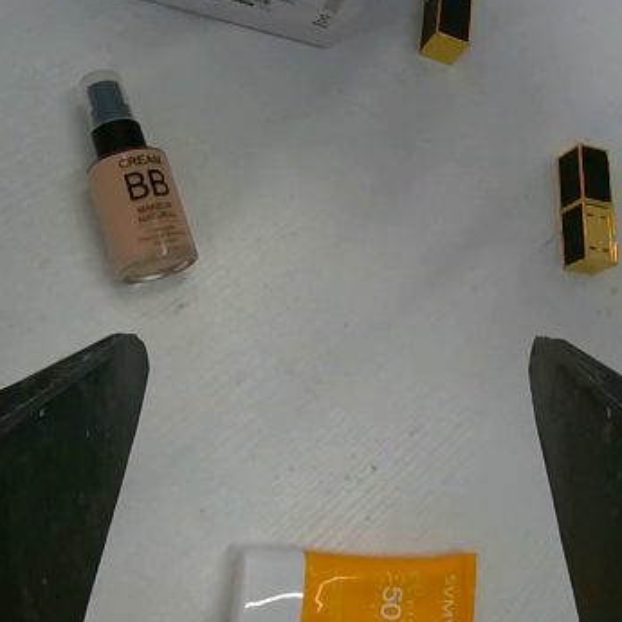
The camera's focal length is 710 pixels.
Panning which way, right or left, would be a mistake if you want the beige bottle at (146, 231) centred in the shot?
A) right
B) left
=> A) right
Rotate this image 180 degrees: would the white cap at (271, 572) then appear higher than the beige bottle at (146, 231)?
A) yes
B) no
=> A) yes
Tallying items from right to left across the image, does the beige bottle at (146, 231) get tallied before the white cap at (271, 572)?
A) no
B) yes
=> A) no
